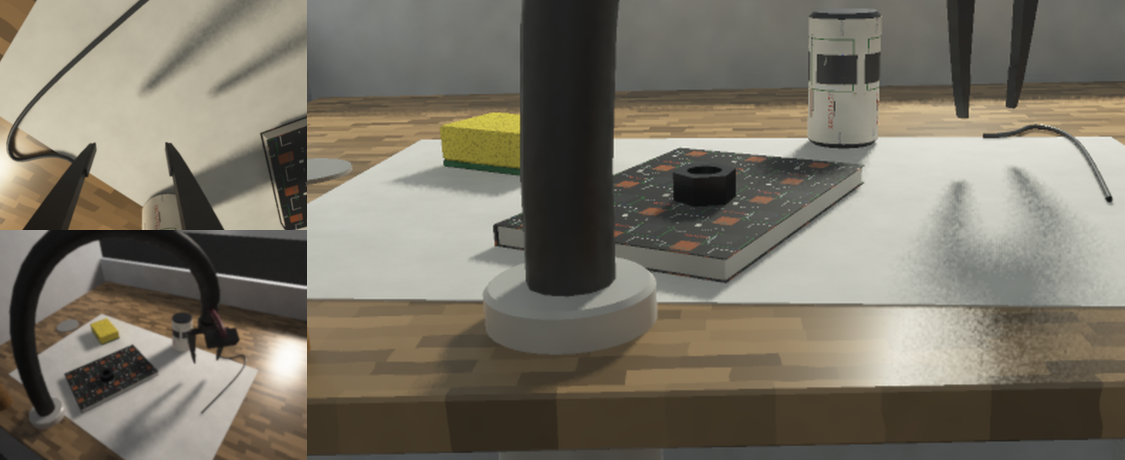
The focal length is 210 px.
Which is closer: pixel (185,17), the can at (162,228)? pixel (185,17)
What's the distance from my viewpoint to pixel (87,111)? about 21.7 cm
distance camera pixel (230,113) about 22.6 cm
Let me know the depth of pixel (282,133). about 22.7 cm
